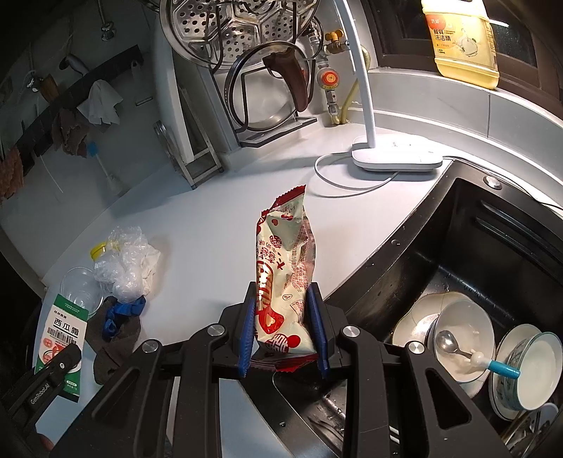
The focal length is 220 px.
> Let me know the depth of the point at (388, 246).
0.20 meters
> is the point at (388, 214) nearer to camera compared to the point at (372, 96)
yes
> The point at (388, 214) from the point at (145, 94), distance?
0.62 meters
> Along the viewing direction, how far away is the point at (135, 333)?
0.19 meters
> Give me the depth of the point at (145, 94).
0.38 meters
